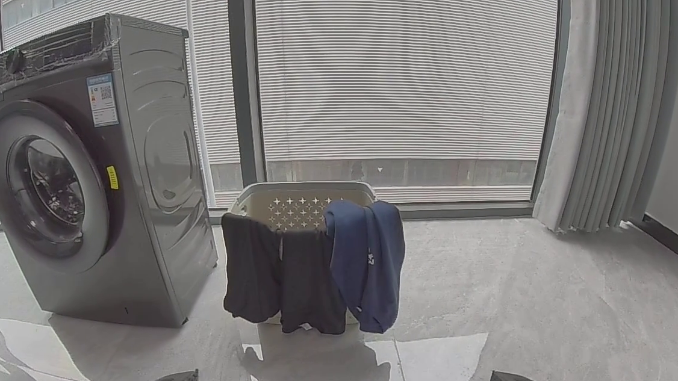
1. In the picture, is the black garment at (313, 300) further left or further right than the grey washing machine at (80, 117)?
right
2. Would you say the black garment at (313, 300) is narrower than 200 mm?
Yes
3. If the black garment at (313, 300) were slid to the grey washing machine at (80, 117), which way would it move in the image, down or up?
up
